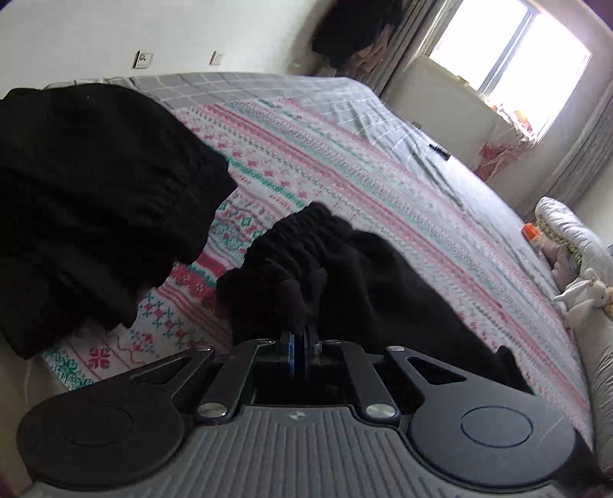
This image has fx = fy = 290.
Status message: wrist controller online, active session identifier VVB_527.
> Please tell me the depth of the spot at pixel column 290, row 63 as seen from the camera. Round it.
1.8m.
> Range to the patterned bedspread near column 383, row 184? Round it.
0.5m.
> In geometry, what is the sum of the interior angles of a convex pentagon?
The interior angles of a convex pentagon sum to 540 degrees.
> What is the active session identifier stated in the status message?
The active session identifier is VVB_527.
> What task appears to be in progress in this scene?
The gripper appears to be handling a dark garment or cloth on a bed, possibly to fold or tidy it.
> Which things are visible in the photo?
The photo shows a bed with a patterned bedspread, dark fabric items, pillows, stuffed toys, a window with curtains, wall outlets and a black gripper.
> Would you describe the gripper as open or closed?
It appears closed.
